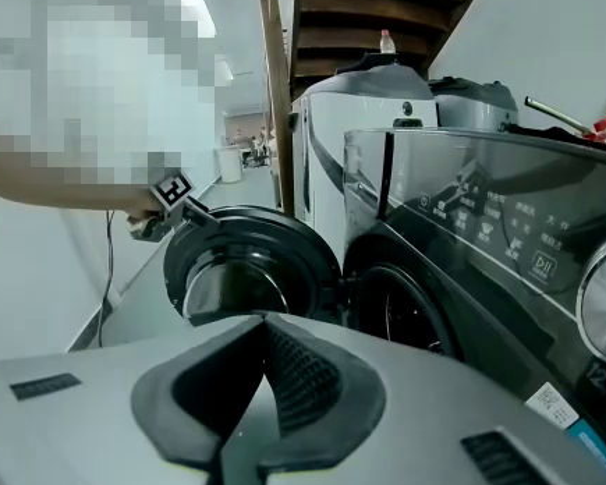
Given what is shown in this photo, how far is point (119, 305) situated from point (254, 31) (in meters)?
3.675

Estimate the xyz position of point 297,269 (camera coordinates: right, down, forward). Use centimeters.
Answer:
(-1.2, 6.3, 48.8)

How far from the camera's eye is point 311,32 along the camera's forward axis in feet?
3.360

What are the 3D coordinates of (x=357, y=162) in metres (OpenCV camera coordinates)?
(0.107, -0.149, 0.382)

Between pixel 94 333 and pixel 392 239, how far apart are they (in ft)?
4.806

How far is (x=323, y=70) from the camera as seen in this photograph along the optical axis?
1349mm

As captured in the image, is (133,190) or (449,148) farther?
(133,190)

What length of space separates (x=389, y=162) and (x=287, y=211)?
1615 millimetres

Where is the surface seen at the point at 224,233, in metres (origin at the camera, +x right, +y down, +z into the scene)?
(-0.168, -0.017, 0.437)

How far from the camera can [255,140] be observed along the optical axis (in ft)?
15.700

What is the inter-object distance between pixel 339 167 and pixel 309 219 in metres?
0.343

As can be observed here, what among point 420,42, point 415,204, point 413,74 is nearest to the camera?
point 415,204

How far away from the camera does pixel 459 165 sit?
0.169 metres

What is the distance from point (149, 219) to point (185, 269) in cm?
18.1

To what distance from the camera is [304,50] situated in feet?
3.721

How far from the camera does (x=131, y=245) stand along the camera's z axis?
128.4 cm

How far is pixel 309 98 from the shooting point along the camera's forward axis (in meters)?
0.767

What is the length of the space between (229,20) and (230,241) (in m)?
3.173

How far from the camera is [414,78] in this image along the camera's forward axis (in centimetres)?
62.4

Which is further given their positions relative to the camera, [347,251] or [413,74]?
[413,74]

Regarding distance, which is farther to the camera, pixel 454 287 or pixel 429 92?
pixel 429 92

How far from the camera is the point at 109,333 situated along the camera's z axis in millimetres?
855

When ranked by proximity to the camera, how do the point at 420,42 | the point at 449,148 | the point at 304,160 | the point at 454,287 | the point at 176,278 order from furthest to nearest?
1. the point at 420,42
2. the point at 304,160
3. the point at 176,278
4. the point at 454,287
5. the point at 449,148
